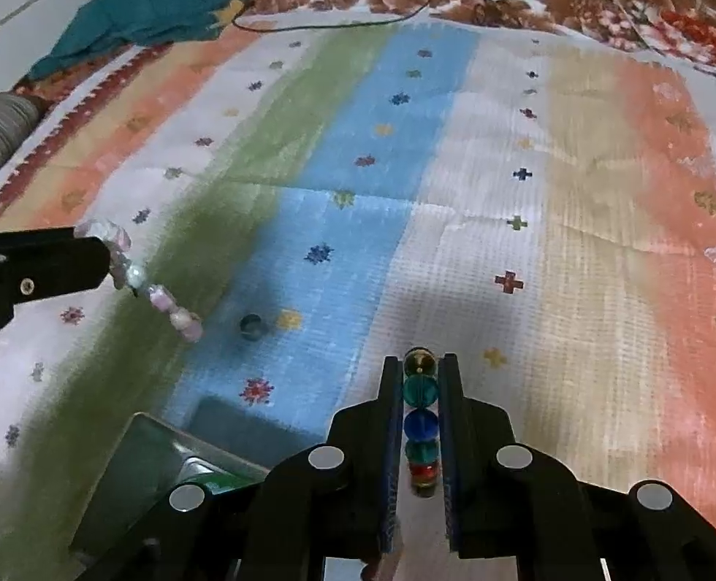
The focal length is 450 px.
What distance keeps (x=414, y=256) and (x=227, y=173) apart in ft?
0.685

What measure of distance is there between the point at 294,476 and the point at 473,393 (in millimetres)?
197

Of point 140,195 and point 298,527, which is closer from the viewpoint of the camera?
point 298,527

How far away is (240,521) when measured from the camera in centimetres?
7.2

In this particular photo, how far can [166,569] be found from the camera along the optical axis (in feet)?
0.175

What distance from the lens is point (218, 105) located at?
0.494 meters

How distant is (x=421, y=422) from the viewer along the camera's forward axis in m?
0.117

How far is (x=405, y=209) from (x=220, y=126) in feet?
0.828

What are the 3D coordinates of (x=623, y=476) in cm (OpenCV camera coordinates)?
(14.8, 11.1, 20.9)

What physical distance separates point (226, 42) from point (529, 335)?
2.084 ft

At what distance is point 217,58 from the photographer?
22.91 inches

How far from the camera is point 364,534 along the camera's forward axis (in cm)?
6.8

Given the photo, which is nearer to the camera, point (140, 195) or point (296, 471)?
point (296, 471)

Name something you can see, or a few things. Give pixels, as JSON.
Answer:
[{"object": "multicoloured bead bracelet", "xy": [423, 424]}, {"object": "small dark ring", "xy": [251, 327]}]

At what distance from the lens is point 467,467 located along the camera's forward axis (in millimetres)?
77

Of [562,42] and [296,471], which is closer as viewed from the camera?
[296,471]

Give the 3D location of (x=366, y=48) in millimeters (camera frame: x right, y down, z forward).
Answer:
(2, -324, 543)

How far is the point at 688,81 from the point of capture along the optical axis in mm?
451
